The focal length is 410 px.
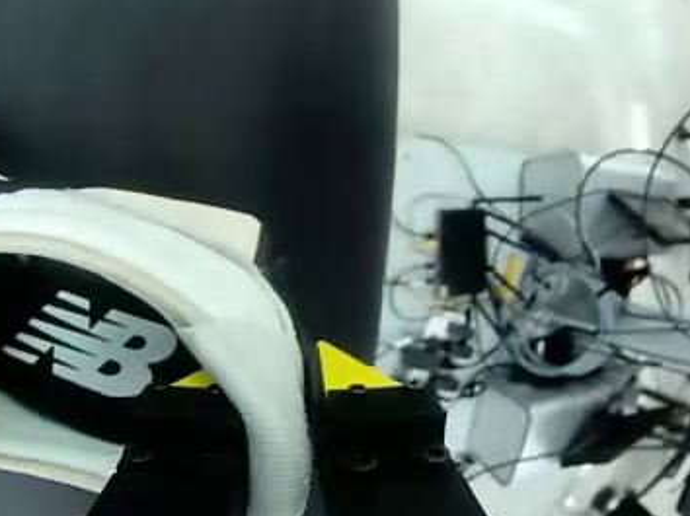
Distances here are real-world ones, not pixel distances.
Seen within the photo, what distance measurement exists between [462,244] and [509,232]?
120 mm

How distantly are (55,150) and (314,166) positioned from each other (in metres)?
0.13

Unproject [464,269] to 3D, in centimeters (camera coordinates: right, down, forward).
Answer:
(27.5, 3.3, 92.1)

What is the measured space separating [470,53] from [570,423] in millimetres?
992

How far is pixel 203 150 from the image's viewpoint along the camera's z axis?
179mm

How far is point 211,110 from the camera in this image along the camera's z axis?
0.18 m

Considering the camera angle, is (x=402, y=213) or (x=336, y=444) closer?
(x=336, y=444)

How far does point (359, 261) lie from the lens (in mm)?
203

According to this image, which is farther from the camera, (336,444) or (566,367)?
(566,367)

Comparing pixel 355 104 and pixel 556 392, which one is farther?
pixel 556 392

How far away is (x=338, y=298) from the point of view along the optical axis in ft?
0.66

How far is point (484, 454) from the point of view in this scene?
939mm

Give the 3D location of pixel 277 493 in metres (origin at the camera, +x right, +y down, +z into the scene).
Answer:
(-0.014, 0.060, 0.090)

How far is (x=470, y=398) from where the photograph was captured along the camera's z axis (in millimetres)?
967

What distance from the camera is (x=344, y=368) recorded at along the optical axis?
0.342ft

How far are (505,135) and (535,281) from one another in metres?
0.41

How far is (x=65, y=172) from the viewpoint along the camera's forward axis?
0.533 ft

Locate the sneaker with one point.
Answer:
(57, 277)
